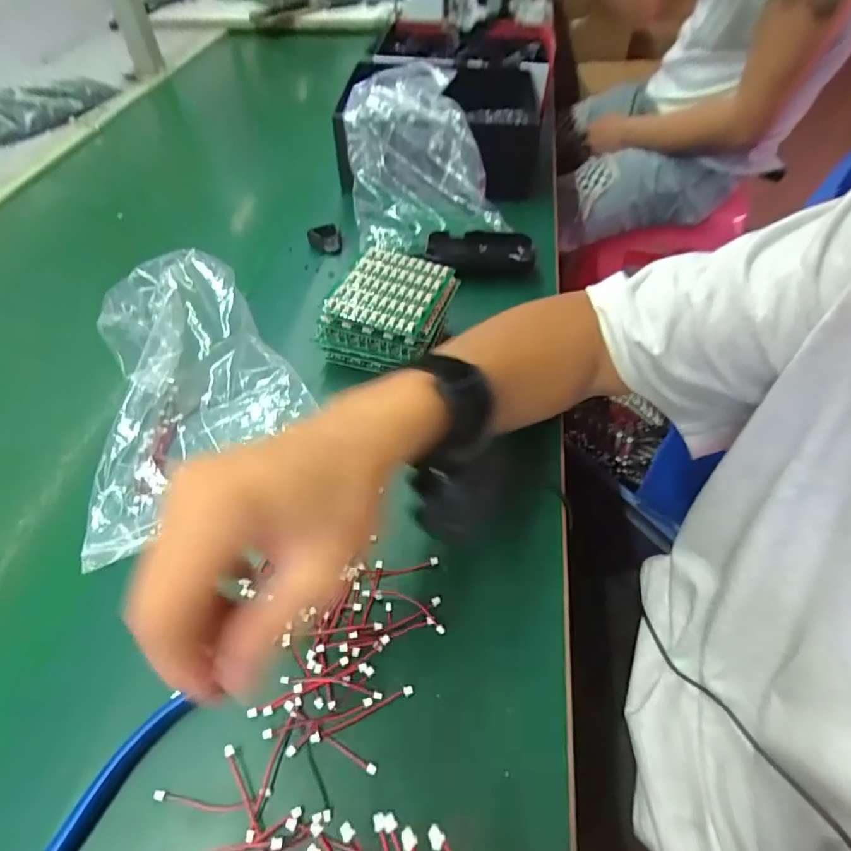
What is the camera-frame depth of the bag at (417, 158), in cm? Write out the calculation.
Opposite edges: (374, 74), (423, 253)
Real size across the line of sight ≈ 20.5 cm
Size in pixels = √((423 - 374)² + (253 - 74)²) = 186 px
Focal length ≈ 490 px
Depth = focal length · real size / size in pixels = 490 · 20.5 / 186 = 54.0 cm
